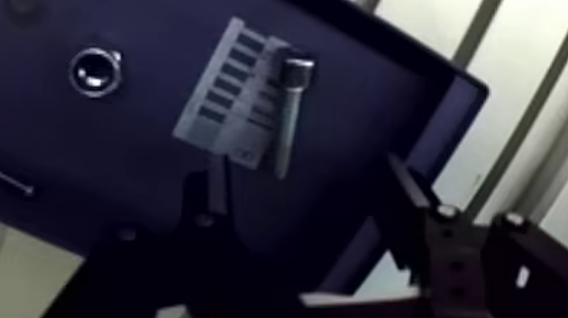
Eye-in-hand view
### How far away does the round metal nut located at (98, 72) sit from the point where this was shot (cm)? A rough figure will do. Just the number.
19

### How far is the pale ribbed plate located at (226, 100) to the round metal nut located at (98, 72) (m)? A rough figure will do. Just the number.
0.05

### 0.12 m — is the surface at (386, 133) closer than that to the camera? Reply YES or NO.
NO

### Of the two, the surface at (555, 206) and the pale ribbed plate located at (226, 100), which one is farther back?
surface at (555, 206)

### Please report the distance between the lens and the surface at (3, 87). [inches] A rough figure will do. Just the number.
7

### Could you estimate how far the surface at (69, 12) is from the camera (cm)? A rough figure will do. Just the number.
18

